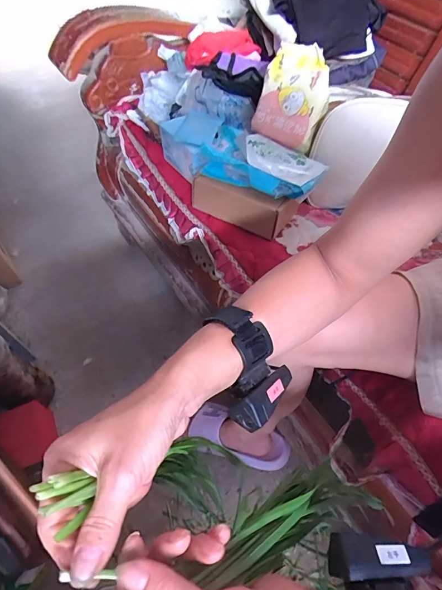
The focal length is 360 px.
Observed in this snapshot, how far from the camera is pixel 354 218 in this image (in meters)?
0.311

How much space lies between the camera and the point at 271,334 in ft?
1.028

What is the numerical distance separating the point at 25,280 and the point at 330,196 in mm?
919

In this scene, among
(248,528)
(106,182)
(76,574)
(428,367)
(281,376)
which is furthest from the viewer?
(106,182)

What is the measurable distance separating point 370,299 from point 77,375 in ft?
2.637

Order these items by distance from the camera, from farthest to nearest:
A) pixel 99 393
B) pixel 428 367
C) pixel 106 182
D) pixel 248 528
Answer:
1. pixel 106 182
2. pixel 99 393
3. pixel 428 367
4. pixel 248 528

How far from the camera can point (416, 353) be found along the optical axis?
1.410 feet

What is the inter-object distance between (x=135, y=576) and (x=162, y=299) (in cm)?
92.6

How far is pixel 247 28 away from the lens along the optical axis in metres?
0.930

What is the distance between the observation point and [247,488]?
0.733 meters

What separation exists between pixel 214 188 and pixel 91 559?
0.584 meters

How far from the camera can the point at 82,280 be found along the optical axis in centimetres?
118.3

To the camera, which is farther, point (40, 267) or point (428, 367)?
point (40, 267)

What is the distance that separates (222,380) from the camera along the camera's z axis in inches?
11.33

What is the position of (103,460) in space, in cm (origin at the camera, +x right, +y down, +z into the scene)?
(-7.2, 10.4, 22.1)

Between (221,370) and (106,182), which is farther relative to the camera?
(106,182)

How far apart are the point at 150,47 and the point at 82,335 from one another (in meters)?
0.740

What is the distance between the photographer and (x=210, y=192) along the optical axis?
2.208 feet

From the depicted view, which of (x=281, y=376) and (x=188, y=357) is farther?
(x=281, y=376)

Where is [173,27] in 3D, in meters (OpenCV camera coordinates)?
(-0.115, -0.687, 1.036)

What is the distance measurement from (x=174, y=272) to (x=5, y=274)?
548mm

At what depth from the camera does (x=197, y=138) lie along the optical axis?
74.8 cm

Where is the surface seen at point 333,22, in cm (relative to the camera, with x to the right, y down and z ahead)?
(23.6, -54.9, 77.1)
